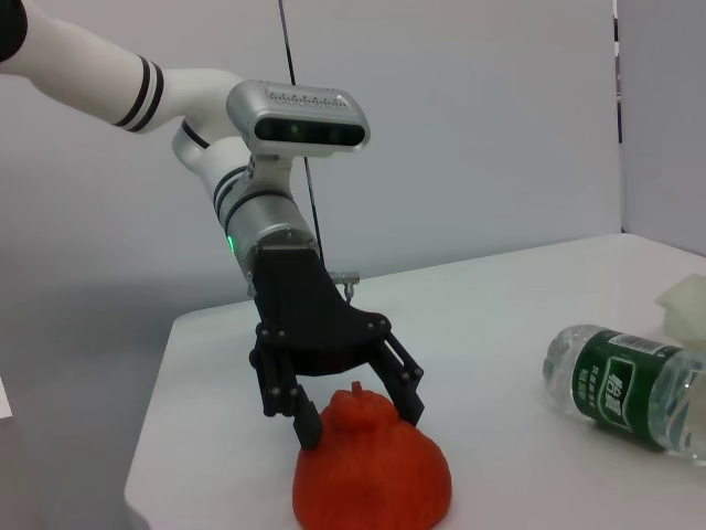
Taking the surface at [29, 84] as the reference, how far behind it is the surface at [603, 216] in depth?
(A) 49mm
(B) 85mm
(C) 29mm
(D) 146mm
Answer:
D
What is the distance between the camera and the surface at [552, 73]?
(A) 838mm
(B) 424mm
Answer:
A
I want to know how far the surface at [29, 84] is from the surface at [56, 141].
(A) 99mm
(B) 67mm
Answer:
B
